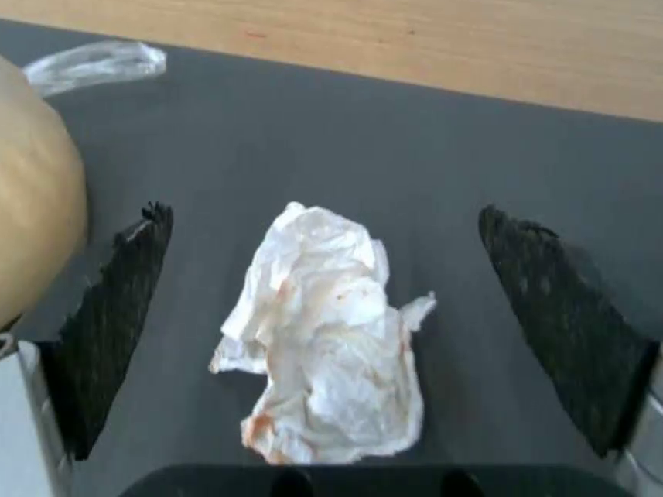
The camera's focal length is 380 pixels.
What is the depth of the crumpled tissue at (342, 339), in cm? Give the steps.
Physical size ≈ 5.9 cm
Edges: (222, 325), (411, 347)
Size in the image = sqrt((411 - 222)^2 + (347 - 325)^2) = 190 px
Depth = focal length * physical size / size in the image = 380 * 5.9 / 190 = 11.8 cm
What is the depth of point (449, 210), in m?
0.170
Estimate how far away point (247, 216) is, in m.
0.162
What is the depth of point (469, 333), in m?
0.140
